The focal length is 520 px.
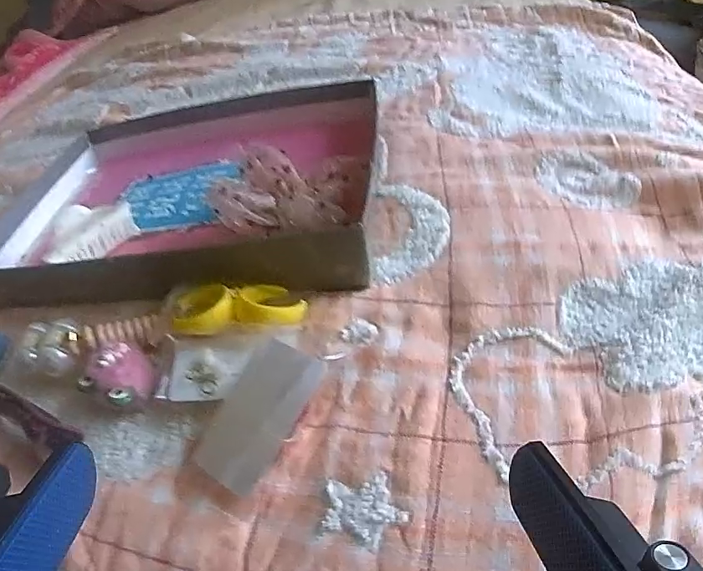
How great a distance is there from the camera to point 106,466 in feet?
0.738

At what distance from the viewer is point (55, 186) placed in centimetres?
41.8

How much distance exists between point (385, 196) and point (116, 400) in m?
0.214

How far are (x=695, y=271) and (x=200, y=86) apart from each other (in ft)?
1.827

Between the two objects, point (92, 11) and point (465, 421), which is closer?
point (465, 421)

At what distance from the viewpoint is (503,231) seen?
11.88 inches

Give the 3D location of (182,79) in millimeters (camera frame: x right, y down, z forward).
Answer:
(-227, -286, 639)

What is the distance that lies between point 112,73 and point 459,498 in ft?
2.671

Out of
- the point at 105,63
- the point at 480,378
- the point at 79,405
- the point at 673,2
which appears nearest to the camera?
the point at 480,378

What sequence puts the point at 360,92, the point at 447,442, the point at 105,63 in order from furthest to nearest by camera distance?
the point at 105,63, the point at 360,92, the point at 447,442

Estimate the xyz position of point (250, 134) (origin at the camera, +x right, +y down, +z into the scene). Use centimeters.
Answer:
(-9.1, -14.0, 45.2)

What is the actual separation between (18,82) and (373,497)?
1146mm

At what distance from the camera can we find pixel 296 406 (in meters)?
0.214

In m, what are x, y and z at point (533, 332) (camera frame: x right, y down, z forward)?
(0.093, 0.023, 0.249)

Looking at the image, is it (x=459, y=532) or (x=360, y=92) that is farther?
(x=360, y=92)

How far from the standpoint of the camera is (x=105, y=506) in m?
0.208

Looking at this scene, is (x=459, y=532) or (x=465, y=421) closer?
(x=459, y=532)

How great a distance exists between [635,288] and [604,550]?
8.62 inches

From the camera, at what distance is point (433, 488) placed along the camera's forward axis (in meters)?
0.199

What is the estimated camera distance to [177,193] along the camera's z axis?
0.388 m

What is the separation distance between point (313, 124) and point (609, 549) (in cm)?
42.5

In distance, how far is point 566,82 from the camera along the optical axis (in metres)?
0.467

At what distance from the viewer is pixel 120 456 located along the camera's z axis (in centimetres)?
22.9
